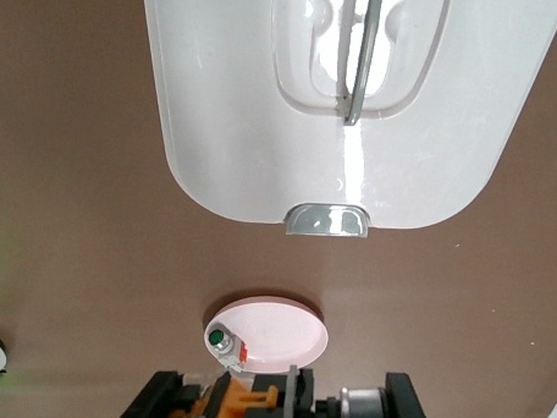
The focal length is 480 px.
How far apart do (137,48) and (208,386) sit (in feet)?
1.200

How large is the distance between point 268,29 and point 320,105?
5.7cm

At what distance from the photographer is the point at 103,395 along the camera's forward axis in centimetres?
83.8

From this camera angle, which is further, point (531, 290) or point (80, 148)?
point (531, 290)

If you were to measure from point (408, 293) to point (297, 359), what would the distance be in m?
0.216

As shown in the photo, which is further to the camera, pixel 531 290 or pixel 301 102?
pixel 531 290

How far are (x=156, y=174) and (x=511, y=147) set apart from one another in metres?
0.383

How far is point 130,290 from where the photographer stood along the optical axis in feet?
2.136

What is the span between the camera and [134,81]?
453 mm

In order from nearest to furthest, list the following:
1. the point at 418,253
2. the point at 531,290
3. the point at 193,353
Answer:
the point at 418,253
the point at 531,290
the point at 193,353

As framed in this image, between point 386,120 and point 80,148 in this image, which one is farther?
point 80,148

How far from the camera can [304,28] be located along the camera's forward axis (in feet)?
0.900

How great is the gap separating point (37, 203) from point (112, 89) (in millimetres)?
182

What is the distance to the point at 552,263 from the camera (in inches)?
24.14

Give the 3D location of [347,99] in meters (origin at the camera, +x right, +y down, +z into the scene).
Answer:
(0.044, -0.069, 0.300)

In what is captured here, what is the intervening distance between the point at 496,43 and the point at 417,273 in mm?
401

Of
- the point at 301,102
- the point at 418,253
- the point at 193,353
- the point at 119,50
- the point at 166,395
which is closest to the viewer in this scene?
the point at 166,395

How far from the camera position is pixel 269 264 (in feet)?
2.025

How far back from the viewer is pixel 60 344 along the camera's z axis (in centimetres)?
73.4

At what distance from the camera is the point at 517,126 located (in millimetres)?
478

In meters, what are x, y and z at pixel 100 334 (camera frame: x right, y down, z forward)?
(-0.265, 0.188, 0.718)

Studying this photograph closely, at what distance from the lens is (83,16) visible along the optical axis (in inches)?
16.43

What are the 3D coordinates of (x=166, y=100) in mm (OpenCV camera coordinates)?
(-69, -67, 302)
